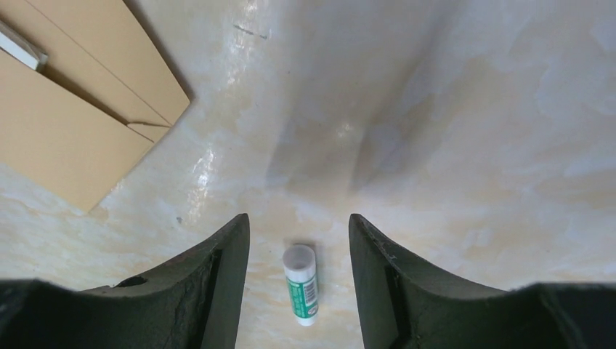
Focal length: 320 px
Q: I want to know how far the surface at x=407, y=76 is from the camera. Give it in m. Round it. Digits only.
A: 0.12
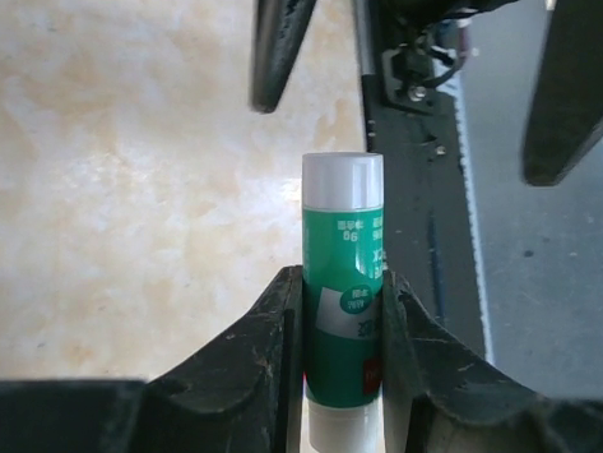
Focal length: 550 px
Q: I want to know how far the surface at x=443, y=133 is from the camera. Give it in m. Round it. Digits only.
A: 0.48
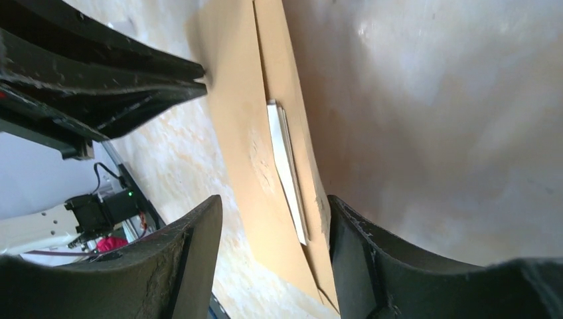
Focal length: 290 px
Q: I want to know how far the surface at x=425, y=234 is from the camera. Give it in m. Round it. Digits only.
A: 0.13
